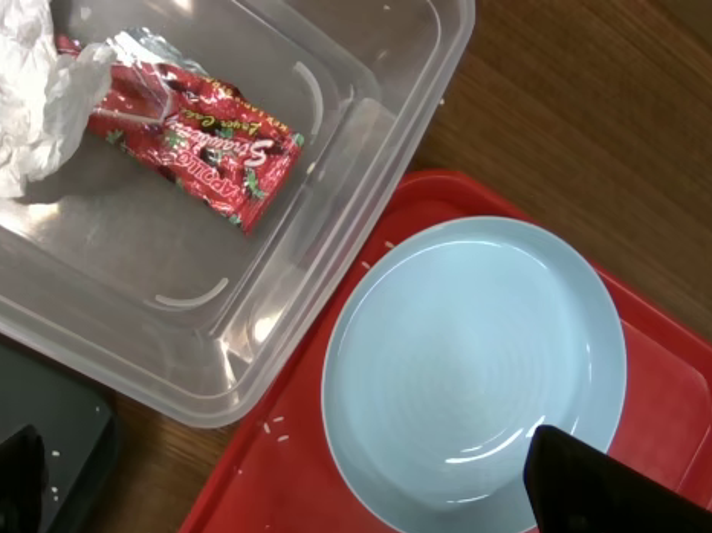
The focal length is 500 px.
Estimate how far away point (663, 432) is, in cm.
32.2
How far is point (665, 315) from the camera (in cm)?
30.3
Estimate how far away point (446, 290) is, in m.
0.288
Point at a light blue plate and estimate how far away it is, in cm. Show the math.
Position in the image: (477, 352)
Edge pixels: (358, 497), (582, 259)
Size in pixels = √((582 − 358)² + (497 − 259)²) = 327 px
Real size ≈ 18.7 cm
Distance from the camera = focal length × real size ÷ size in pixels = 500 × 18.7 ÷ 327 = 28.6 cm
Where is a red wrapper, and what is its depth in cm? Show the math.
Position in the image: (174, 116)
Edge pixels: (113, 77), (280, 185)
Size in pixels = √((280 − 113)² + (185 − 77)²) = 199 px
Real size ≈ 9.1 cm
Distance from the camera = focal length × real size ÷ size in pixels = 500 × 9.1 ÷ 199 = 22.9 cm
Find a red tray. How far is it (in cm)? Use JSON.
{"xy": [277, 503], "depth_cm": 27.7}
